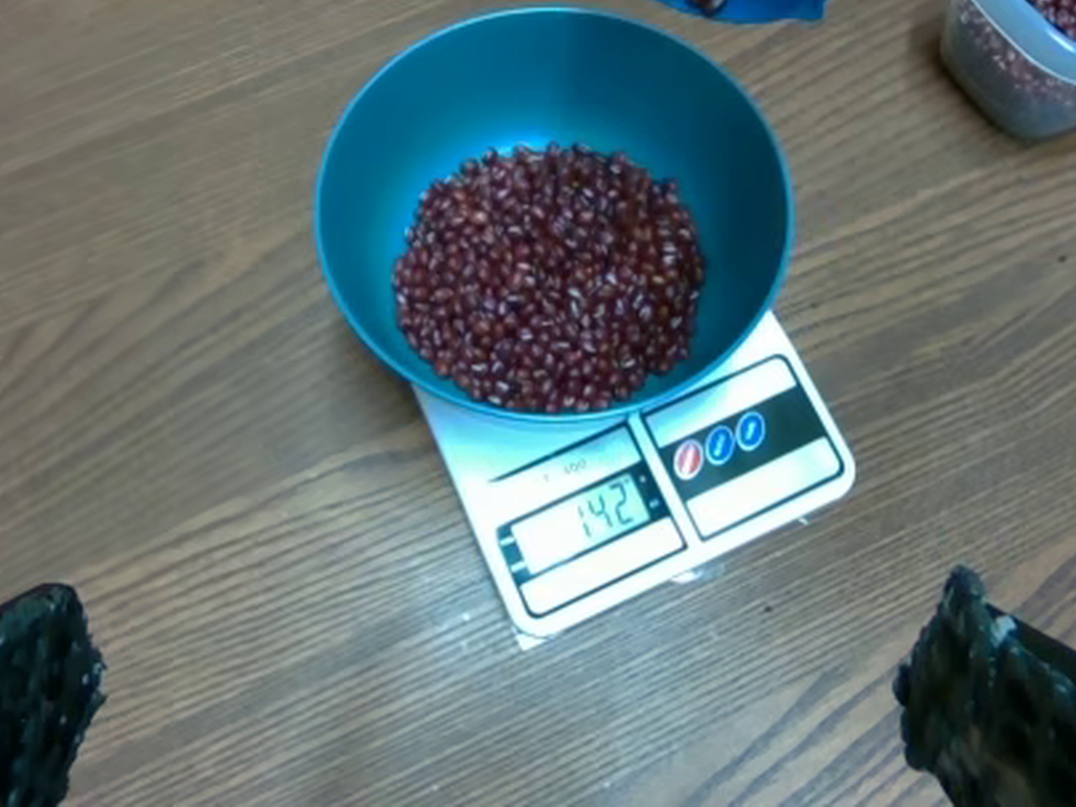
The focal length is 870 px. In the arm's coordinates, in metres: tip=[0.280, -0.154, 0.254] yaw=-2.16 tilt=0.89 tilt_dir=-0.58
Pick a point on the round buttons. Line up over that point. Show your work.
Round buttons: at (720, 446)
Spot straight below the gripper: (515, 704)
Error right in the picture ~ 0.082 m
Error up in the picture ~ 0.097 m
Picture right, in the arm's axes = (cos(yaw), sin(yaw)) = (cos(-2.16), sin(-2.16)) = (-0.556, -0.831)
Picture up, in the arm's axes = (-sin(yaw), cos(yaw)) = (0.831, -0.556)
Move = error right * picture right + error up * picture up = 0.082 * (-0.556, -0.831) + 0.097 * (0.831, -0.556) = (0.035, -0.122) m
Goal = tip + move = (0.280, -0.154) + (0.035, -0.122) = (0.315, -0.276) m
Distance to move = sqrt(0.035**2 + (-0.122)**2) = 0.127 m
Already lined up (within 0.02 m)? 0.127 >= 0.02, so no
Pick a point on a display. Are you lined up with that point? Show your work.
Display: at (589, 512)
Spot straight below the gripper: (515, 704)
Error right in the picture ~ 0.029 m
Error up in the picture ~ 0.070 m
Picture right, in the arm's axes = (cos(yaw), sin(yaw)) = (cos(-2.16), sin(-2.16)) = (-0.556, -0.831)
Picture up, in the arm's axes = (-sin(yaw), cos(yaw)) = (0.831, -0.556)
Move = error right * picture right + error up * picture up = 0.029 * (-0.556, -0.831) + 0.070 * (0.831, -0.556) = (0.042, -0.063) m
Goal = tip + move = (0.280, -0.154) + (0.042, -0.063) = (0.322, -0.217) m
Distance to move = sqrt(0.042**2 + (-0.063)**2) = 0.076 m
Lined up (within 0.02 m)? 0.076 >= 0.02, so no
